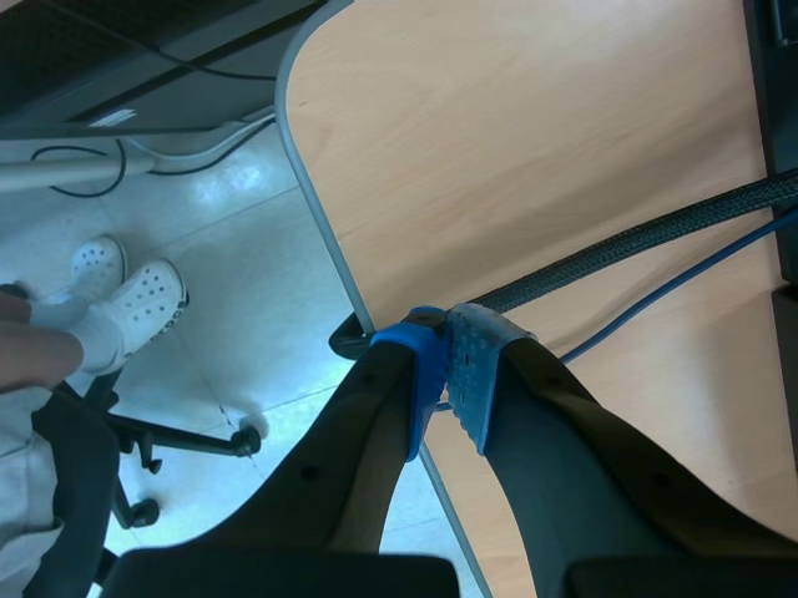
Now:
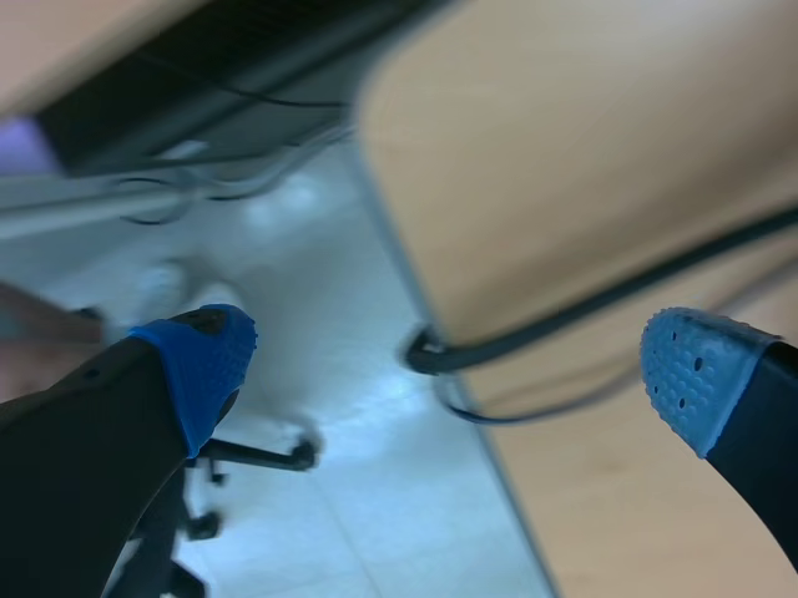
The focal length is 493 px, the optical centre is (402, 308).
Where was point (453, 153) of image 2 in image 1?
[380, 135]
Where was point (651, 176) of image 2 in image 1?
[576, 168]
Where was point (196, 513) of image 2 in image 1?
[133, 500]
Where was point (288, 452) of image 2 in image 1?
[229, 437]
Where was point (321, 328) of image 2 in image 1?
[265, 311]
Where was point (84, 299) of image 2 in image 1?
[9, 274]
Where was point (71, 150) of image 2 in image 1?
out of view
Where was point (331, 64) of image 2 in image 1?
[272, 36]
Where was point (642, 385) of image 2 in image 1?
hidden
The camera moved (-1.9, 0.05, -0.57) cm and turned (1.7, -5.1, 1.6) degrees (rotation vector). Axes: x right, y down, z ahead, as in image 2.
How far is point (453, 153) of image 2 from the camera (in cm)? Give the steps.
Same point in image 1: (380, 135)
Lens distortion: small
With the camera's turn undone = (380, 135) rotated by (-1.7, 5.1, -1.6) degrees = (419, 151)
Disparity in x = 419 - 453 = -34 px
Pixels from centre = 419 - 402 = 17 px
Depth = (focal length × move right - pixels from centre × move ahead) / disparity = (493 × (-1.9) - 17 × (-0.57)) / (-34) = (-936.7 - (-9.69)) / (-34) = -927.01 / (-34) = 27.3 cm
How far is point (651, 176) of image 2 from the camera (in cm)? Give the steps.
Same point in image 1: (576, 168)
Lens distortion: small
With the camera's turn undone = (576, 168) rotated by (-1.7, 5.1, -1.6) degrees = (621, 173)
Disparity in x = 621 - 651 = -30 px
Pixels from centre = 621 - 402 = 219 px
Depth = (focal length × move right - pixels from centre × move ahead) / disparity = (493 × (-1.9) - 219 × (-0.57)) / (-30) = (-936.7 - (-124.83)) / (-30) = -811.87 / (-30) = 27.1 cm
